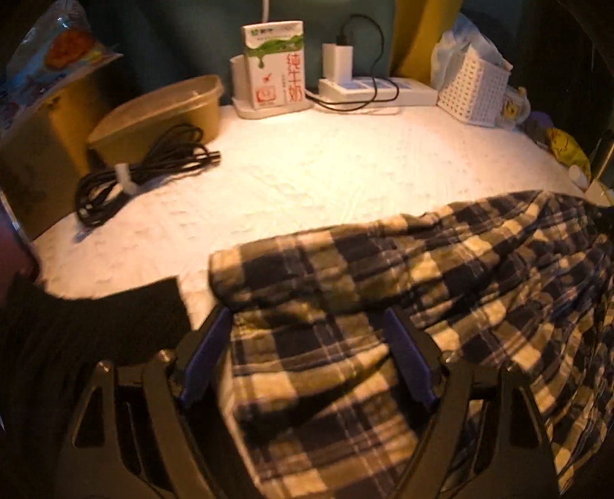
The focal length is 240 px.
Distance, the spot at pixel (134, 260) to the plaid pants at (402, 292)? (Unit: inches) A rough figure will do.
7 inches
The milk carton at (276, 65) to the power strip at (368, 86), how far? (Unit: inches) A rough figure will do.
5 inches
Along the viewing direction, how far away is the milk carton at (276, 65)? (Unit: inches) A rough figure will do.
8 inches
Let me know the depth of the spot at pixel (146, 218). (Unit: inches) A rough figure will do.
6 inches
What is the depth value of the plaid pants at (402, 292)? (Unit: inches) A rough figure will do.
4 inches
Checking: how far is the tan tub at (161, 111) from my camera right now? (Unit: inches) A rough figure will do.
6 inches
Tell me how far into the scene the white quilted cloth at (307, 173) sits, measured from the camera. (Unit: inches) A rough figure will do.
7 inches
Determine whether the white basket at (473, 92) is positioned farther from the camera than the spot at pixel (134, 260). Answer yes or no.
yes
